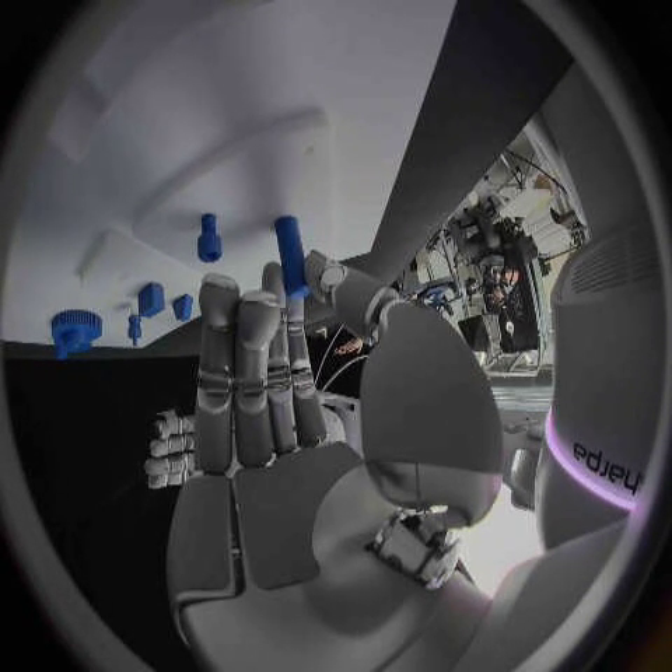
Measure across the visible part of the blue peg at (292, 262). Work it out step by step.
True size ~ 4.4 cm
Edges: (285, 215), (298, 294)
Size in the image = sqrt((298 - 285)**2 + (294 - 215)**2) = 80 px
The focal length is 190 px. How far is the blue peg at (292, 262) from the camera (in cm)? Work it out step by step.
Depth = focal length * true size / size in the image = 190 * 4.4 / 80 = 10.5 cm
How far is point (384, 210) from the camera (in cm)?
14.8
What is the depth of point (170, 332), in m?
0.227
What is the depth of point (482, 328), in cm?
204.1
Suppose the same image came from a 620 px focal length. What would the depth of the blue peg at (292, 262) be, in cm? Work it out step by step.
Depth = focal length * true size / size in the image = 620 * 4.4 / 80 = 34.1 cm
